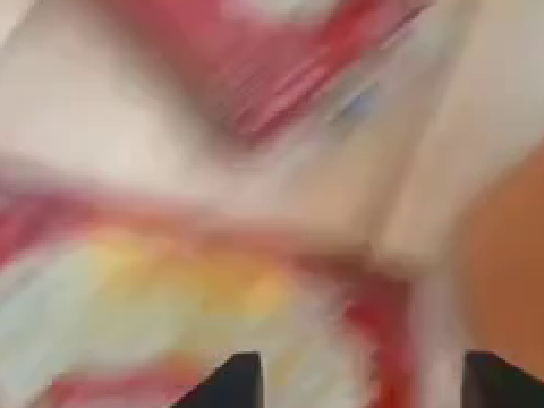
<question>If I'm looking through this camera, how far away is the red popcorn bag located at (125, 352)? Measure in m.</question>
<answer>0.200 m</answer>
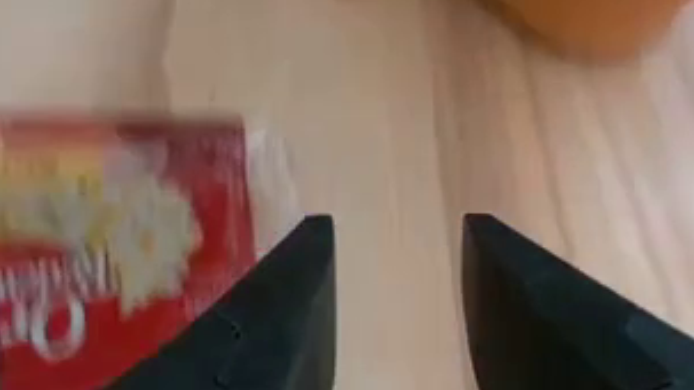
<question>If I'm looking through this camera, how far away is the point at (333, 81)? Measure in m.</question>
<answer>0.306 m</answer>
